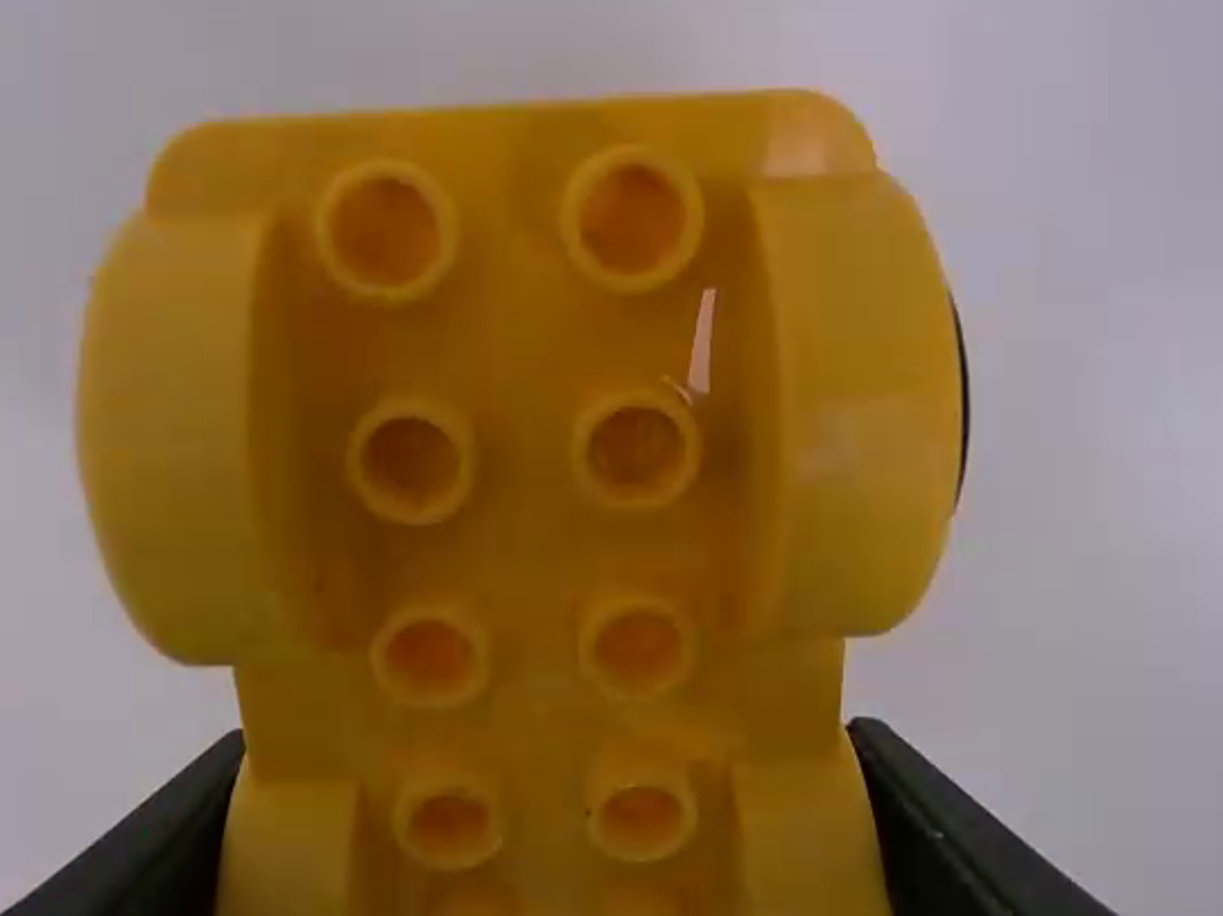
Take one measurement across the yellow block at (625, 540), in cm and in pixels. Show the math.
Actual size: about 5.7 cm
Endpoints: (98, 540), (943, 540)
Size in pixels = 943 - 98 = 845 px
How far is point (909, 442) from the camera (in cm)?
5.7
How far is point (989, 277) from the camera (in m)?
0.149
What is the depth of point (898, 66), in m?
0.138
